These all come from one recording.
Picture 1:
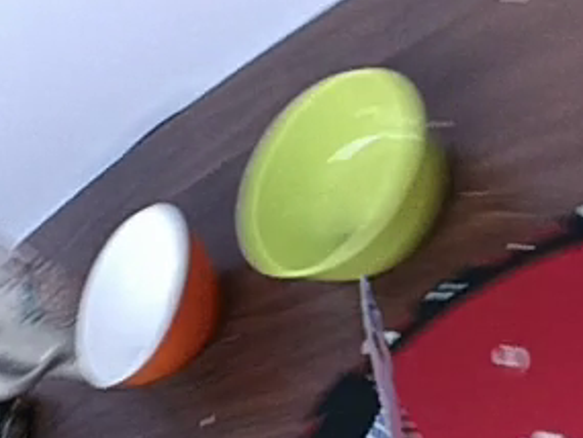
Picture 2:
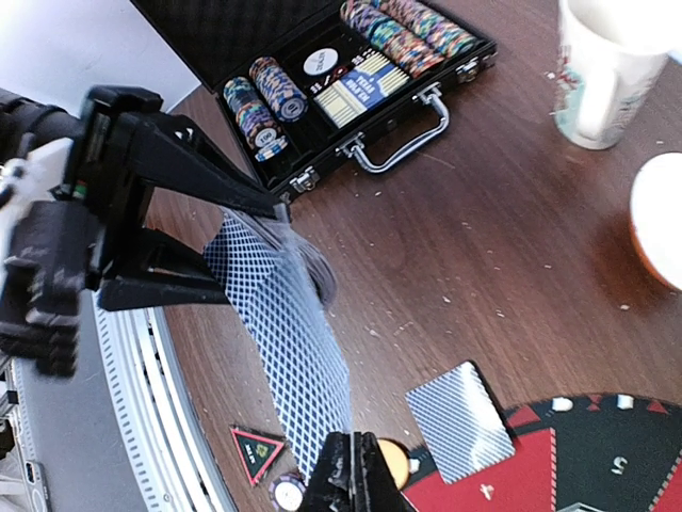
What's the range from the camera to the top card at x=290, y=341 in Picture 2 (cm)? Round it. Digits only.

12

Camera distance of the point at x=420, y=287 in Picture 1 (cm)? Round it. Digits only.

33

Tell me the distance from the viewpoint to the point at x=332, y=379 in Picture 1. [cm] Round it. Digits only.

35

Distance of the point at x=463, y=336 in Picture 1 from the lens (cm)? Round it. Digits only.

30

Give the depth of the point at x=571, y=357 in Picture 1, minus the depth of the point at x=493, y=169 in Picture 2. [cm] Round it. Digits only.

-6

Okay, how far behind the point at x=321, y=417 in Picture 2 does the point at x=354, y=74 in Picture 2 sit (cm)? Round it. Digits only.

26

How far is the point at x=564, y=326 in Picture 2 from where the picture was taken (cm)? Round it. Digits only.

25

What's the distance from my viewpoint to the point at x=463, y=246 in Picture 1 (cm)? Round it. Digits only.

32

